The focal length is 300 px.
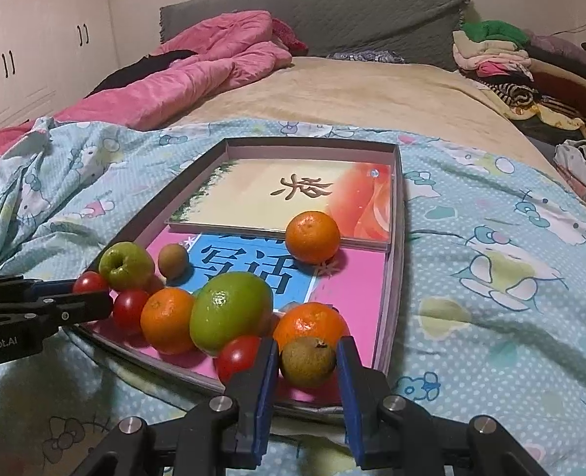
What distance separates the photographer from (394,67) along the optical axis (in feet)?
3.91

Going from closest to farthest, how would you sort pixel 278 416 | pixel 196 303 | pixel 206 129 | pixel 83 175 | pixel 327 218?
pixel 278 416
pixel 196 303
pixel 327 218
pixel 83 175
pixel 206 129

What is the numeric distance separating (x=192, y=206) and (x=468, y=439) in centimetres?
29.0

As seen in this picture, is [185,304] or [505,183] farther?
[505,183]

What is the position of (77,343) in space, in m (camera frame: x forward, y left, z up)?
(0.165, 0.156, -0.070)

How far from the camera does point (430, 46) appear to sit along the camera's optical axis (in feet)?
4.69

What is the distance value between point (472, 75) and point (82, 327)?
5.756 feet

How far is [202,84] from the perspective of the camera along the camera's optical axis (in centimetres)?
75.0

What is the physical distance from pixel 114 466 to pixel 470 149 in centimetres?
48.6

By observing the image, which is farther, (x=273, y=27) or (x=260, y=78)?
(x=273, y=27)

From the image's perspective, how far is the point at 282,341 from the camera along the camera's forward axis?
0.14 metres

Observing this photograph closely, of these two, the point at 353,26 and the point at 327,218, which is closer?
the point at 327,218

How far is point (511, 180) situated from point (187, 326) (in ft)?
1.27

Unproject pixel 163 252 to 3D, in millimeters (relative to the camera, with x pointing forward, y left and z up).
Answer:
(217, 100, -10)

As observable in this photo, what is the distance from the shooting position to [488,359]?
0.491 ft

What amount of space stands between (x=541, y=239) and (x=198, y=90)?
2.726ft

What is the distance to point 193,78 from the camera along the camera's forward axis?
720mm

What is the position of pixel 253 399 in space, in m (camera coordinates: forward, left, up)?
(0.076, 0.012, -0.045)

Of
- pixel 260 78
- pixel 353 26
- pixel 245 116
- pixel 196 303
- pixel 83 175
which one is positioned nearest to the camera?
pixel 196 303

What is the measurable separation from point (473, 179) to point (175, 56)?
1.50 m

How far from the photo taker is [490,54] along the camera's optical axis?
3.407ft

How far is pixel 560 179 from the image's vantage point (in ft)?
1.25

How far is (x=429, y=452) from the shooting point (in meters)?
0.05
